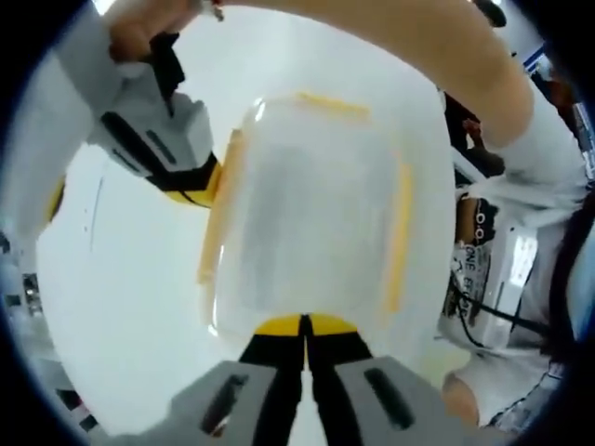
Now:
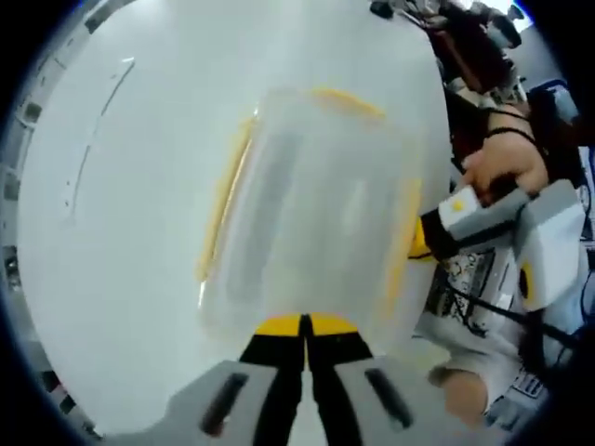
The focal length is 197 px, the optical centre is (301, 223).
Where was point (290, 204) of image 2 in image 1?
[285, 210]
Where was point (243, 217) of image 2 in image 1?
[240, 226]
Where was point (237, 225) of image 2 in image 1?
[235, 233]
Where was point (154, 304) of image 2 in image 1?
[162, 312]
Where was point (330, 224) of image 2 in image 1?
[326, 226]
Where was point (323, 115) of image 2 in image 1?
[311, 121]
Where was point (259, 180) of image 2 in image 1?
[254, 189]
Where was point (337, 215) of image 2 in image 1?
[332, 217]
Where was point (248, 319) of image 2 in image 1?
[250, 324]
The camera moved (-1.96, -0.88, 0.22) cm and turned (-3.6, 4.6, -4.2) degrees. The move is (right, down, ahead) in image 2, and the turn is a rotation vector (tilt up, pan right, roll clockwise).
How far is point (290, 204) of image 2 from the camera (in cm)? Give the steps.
Same point in image 1: (285, 210)
Lens distortion: small
Corrected for the turn = (285, 210) rotated by (3.6, -4.6, 4.2) degrees = (270, 196)
Shift in x = 270 - 290 = -20 px
Pixels from centre = 270 - 301 = -31 px
Depth = (focal length · move right - pixels from centre · move ahead) / shift = (197 · (-1.96) - (-31) · 0.22) / (-20) = (-386.12 - (-6.82)) / (-20) = -379.3 / (-20) = 19.0 cm
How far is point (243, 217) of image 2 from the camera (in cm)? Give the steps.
Same point in image 1: (240, 226)
Lens distortion: small
Corrected for the turn = (240, 226) rotated by (3.6, -4.6, 4.2) degrees = (222, 208)
Shift in x = 222 - 243 = -21 px
Pixels from centre = 222 - 301 = -79 px
Depth = (focal length · move right - pixels from centre · move ahead) / shift = (197 · (-1.96) - (-79) · 0.22) / (-21) = (-386.12 - (-17.38)) / (-21) = -368.74 / (-21) = 17.6 cm
